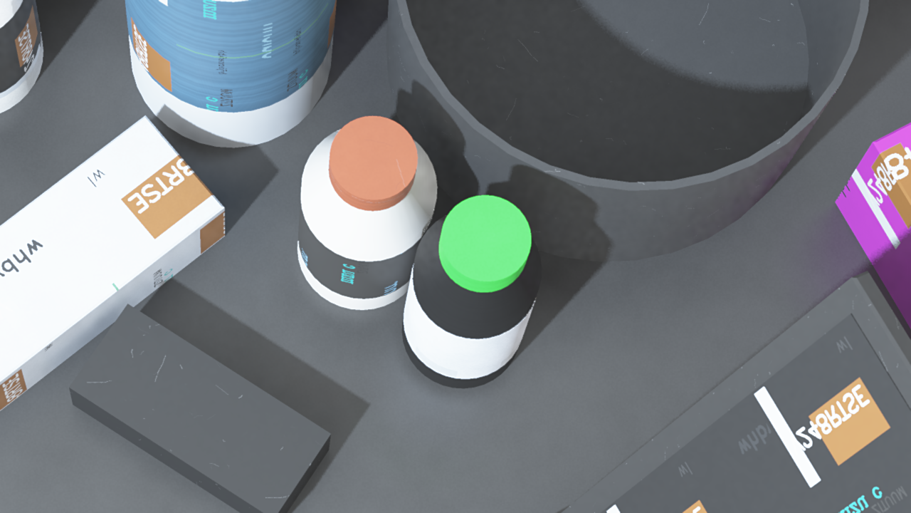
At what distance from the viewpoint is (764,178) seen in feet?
3.569

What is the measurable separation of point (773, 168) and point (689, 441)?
11.5 cm

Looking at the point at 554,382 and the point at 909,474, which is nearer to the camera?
the point at 909,474

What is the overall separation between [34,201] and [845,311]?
0.999ft

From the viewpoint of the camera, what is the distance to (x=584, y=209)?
3.498ft

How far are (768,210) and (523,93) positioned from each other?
0.337 ft

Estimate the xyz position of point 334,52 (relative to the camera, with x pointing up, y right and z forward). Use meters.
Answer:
(0.078, -0.046, 1.147)

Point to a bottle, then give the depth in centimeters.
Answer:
(364, 213), 103.4 centimeters

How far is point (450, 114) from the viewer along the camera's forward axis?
3.448ft

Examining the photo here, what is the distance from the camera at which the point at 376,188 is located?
1020 mm

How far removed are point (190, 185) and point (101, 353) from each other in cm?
6.8

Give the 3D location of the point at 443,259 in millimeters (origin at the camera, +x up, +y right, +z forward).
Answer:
(-1, -4, 1011)

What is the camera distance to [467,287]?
101.3 cm

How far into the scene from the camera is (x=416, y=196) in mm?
1041

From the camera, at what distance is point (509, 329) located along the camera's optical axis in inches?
41.16

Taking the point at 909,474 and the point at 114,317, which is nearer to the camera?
the point at 909,474

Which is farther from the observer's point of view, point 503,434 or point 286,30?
point 503,434

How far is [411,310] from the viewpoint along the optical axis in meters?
1.068
